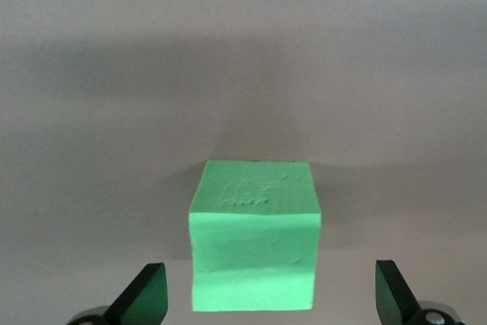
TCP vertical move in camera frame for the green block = Up
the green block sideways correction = 0.3 inches to the left
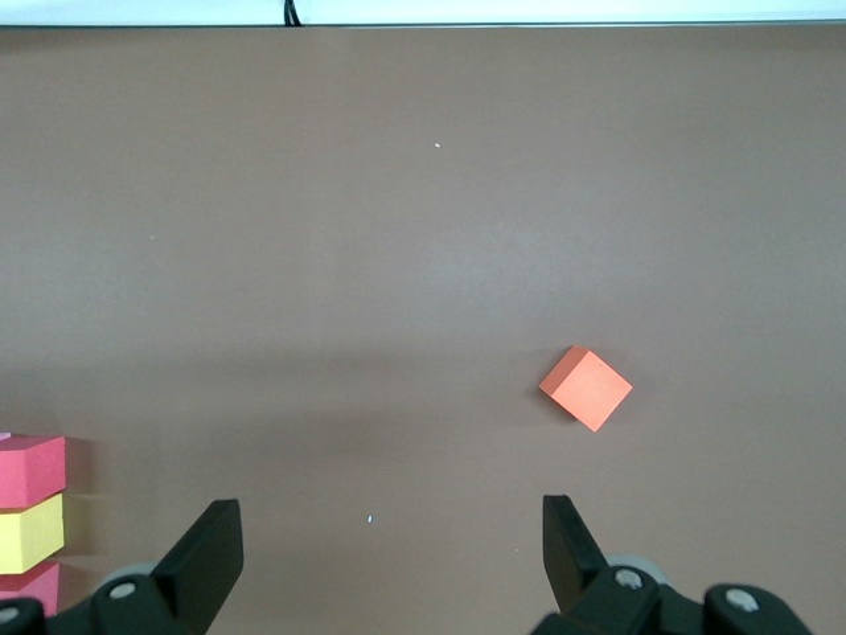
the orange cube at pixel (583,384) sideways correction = 6.8 inches to the right
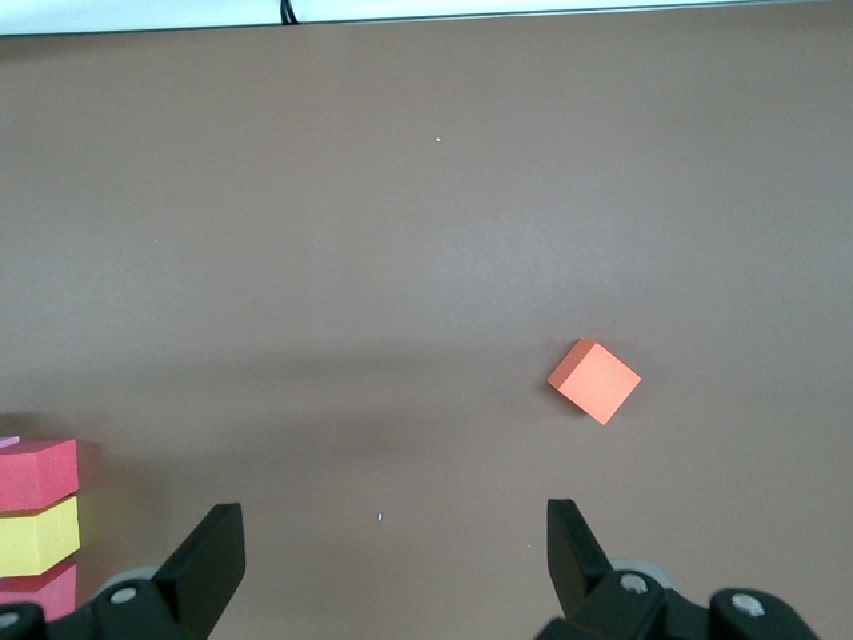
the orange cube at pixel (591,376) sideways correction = 6.9 inches to the right
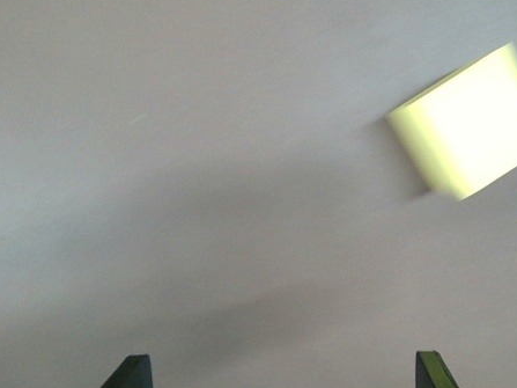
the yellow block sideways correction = 4.2 inches to the right
